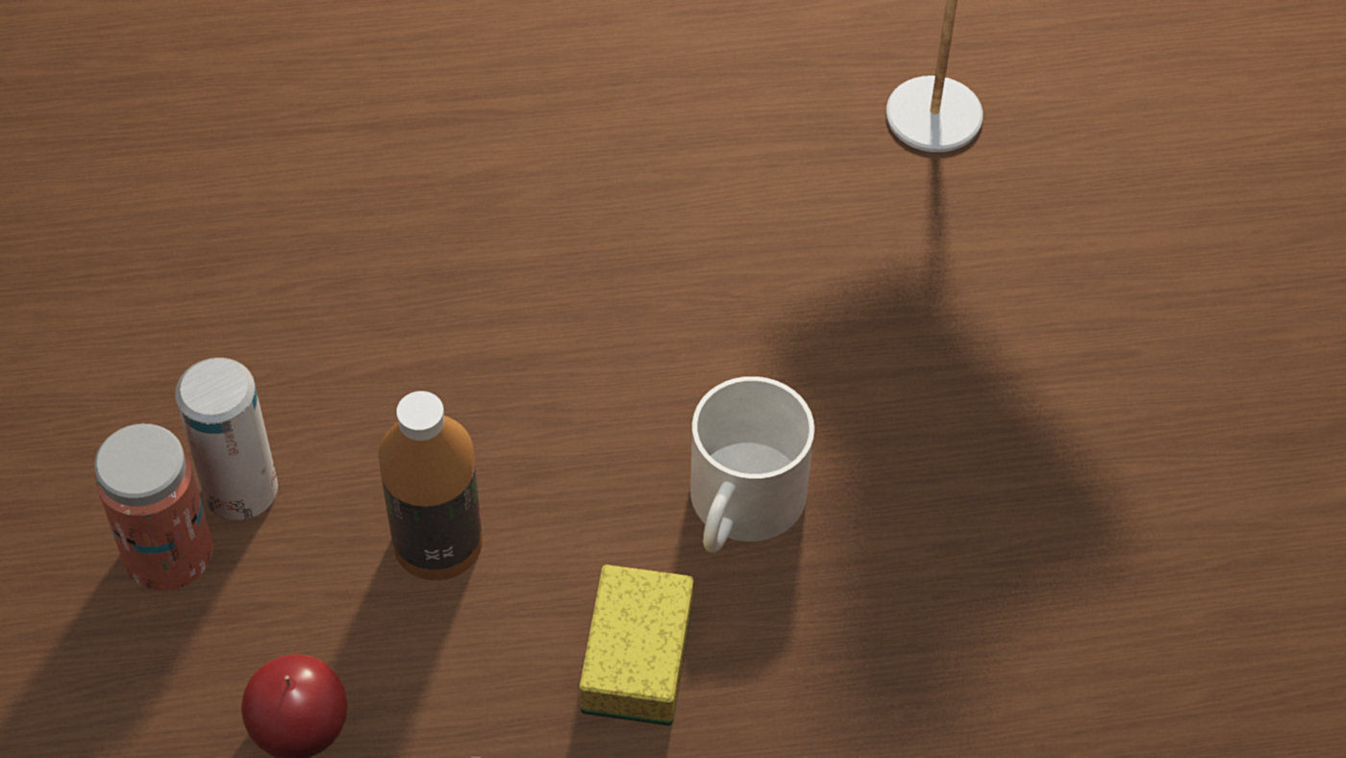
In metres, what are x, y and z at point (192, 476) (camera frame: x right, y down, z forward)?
(-0.323, 0.066, 1.604)

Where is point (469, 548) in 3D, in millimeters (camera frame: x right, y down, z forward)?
(-142, 118, 1663)

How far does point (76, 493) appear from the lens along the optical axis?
171.2 cm

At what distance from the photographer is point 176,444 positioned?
1587mm

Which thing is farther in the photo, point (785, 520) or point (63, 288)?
point (63, 288)

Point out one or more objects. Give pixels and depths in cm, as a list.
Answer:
- can [227, 438]: 161.0 cm
- mug [750, 443]: 173.8 cm

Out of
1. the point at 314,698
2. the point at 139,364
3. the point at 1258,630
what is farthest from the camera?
the point at 139,364

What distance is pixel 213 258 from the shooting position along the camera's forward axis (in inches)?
72.20

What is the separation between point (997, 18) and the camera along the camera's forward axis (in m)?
1.985

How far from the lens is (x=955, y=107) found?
191.9 cm

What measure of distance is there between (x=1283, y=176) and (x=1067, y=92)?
185mm

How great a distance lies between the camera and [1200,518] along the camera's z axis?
1.711 metres

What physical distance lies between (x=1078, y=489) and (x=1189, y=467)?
0.279 feet

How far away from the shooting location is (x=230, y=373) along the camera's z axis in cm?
161.0

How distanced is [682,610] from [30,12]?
2.602 ft

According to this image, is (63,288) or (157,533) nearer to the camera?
(157,533)

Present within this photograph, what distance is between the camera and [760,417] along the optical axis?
171.0cm

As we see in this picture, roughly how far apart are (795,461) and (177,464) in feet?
1.363
